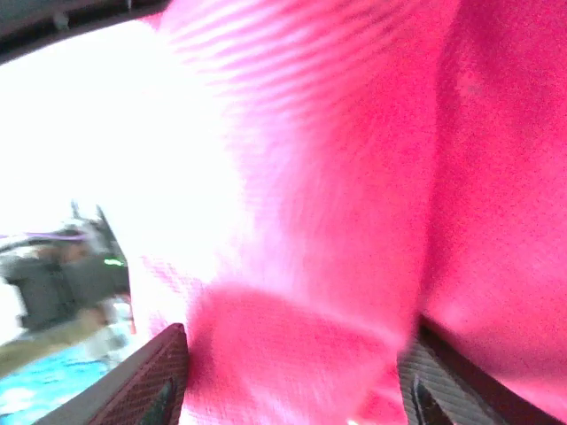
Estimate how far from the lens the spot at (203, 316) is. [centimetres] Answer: about 9.1 centimetres
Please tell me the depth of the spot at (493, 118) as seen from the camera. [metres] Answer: about 0.067 metres
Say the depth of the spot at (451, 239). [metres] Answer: about 0.075 metres
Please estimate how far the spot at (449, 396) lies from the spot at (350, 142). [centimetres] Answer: about 5.2 centimetres
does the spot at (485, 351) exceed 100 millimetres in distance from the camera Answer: no
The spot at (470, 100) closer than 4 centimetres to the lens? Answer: no
